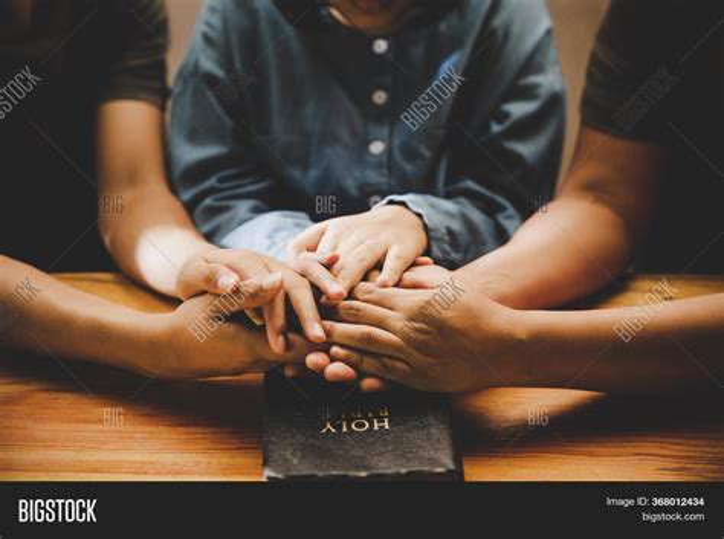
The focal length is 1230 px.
What's the distance from my viewpoint to the bible cover? In millimetres, please. Return JSON.
Answer:
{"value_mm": 905}
